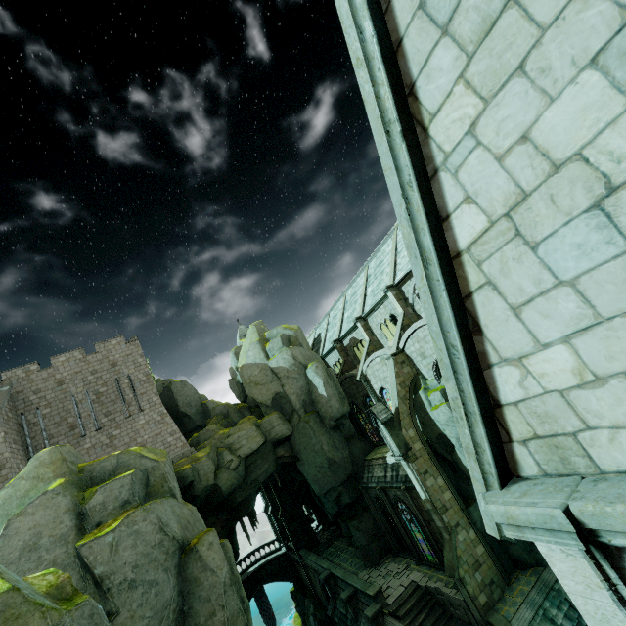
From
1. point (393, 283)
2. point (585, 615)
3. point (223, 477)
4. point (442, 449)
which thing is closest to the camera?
point (585, 615)

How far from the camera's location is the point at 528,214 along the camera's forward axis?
7.29 ft

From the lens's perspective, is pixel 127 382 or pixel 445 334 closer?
pixel 445 334

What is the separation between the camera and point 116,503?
14.6 m

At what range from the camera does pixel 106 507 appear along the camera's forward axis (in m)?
14.4

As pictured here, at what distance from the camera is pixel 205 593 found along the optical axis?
44.8ft

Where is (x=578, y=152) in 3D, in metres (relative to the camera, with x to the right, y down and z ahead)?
(1.61, -0.98, 1.90)

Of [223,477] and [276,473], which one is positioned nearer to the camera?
[223,477]

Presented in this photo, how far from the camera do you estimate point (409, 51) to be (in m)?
2.56

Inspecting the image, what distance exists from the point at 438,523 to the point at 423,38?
23402 millimetres

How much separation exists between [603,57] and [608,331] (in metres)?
1.59

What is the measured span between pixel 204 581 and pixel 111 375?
64.5 feet

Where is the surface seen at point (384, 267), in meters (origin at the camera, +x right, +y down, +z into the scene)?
(7.05, -4.46, 30.70)

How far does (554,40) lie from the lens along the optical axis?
1.84m

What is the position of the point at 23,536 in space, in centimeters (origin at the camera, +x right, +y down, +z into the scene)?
(-1188, 919, 1287)

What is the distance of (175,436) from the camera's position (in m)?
26.2

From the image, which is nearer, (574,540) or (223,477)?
(574,540)

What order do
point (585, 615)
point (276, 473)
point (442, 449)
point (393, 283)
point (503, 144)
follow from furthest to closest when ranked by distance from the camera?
point (276, 473) → point (393, 283) → point (442, 449) → point (585, 615) → point (503, 144)

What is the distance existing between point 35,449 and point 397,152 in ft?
105

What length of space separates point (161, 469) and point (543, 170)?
20.4 metres

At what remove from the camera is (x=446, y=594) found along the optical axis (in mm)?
19203

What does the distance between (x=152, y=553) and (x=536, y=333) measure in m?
17.3

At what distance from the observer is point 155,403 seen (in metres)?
27.4
